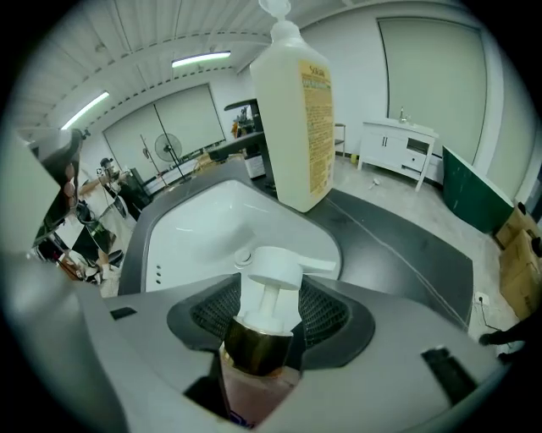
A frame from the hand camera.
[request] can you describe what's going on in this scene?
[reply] a gripper is holding a bottle with a white pump top above a dark counter with a white sink in it, and a tall pale bottle with a yellow label is right next to it. behind that is a bright room with a fan, a white cabinet, a dark green tub and some cardboard boxes. the left side looks pretty cluttered.
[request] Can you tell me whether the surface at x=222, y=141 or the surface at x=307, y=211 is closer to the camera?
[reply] surface at x=307, y=211
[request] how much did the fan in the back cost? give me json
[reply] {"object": "fan", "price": null, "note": "can't tell the price from a photo"}
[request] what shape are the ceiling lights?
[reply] long, thin strips
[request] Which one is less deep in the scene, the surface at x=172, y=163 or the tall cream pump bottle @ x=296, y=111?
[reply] tall cream pump bottle @ x=296, y=111
